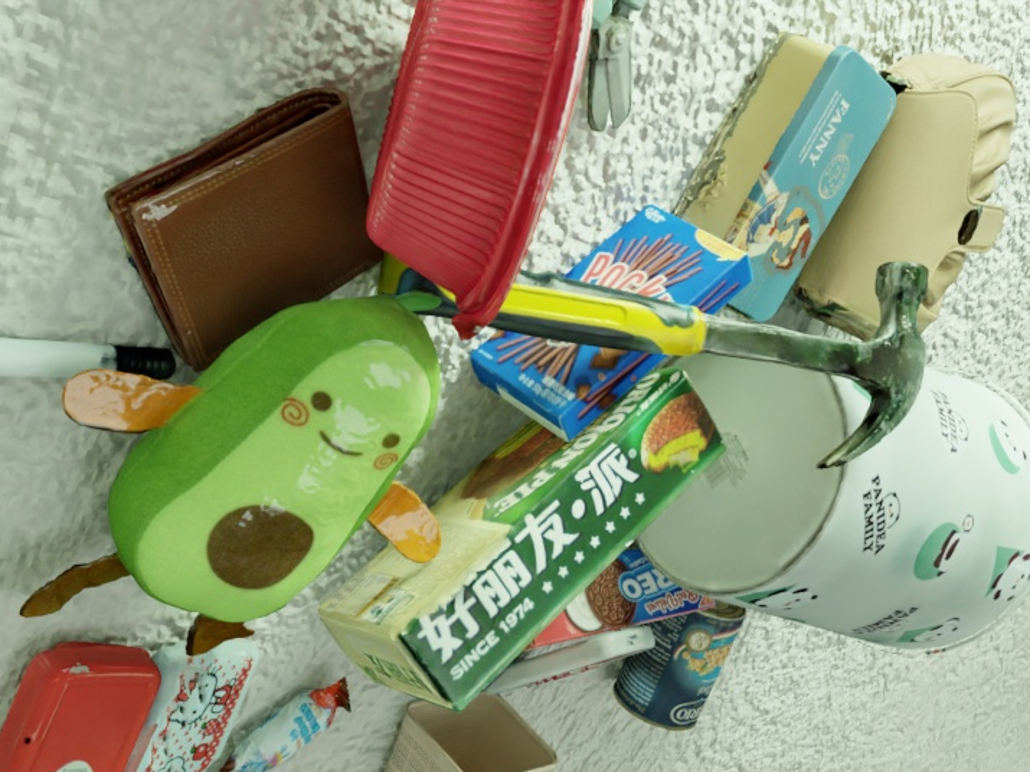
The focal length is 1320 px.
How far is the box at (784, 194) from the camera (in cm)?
84.5
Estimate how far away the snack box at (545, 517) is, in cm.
78.0
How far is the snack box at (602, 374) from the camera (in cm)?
78.9
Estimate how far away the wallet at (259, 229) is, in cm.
63.1
